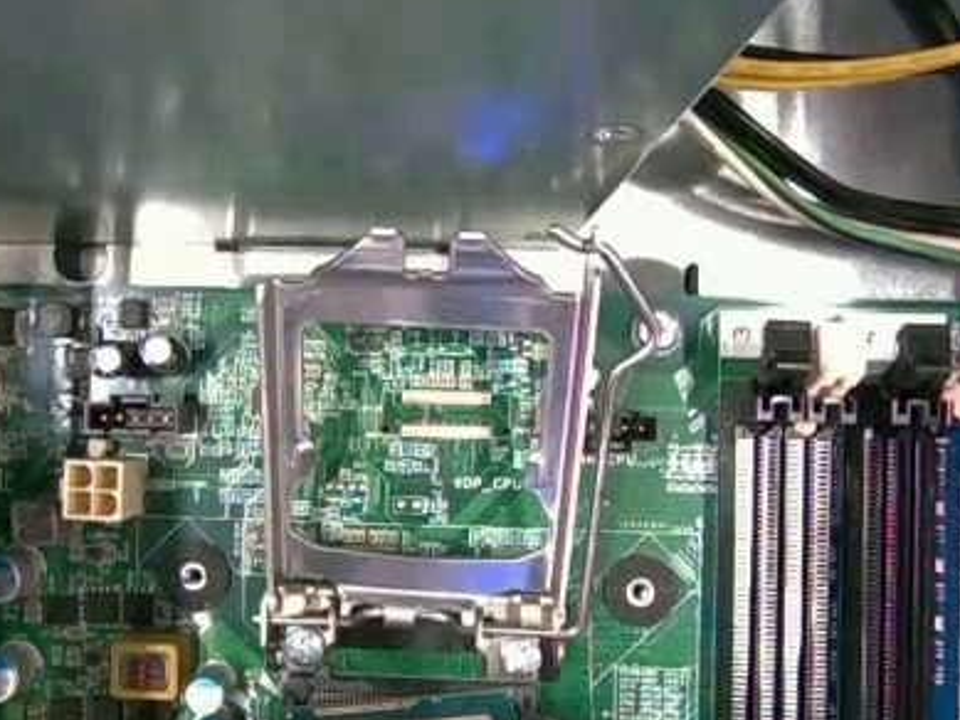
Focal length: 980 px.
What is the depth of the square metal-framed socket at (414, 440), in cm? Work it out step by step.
Physical span ≈ 4.8 cm
Edges: (265, 431), (580, 452)
Span in pixels = √((580 - 265)² + (452 - 431)²) = 316 px
Depth = focal length × physical span / span in pixels = 980 × 4.8 / 316 = 14.9 cm
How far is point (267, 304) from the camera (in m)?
0.141
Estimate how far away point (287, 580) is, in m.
0.160
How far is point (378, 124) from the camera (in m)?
0.099
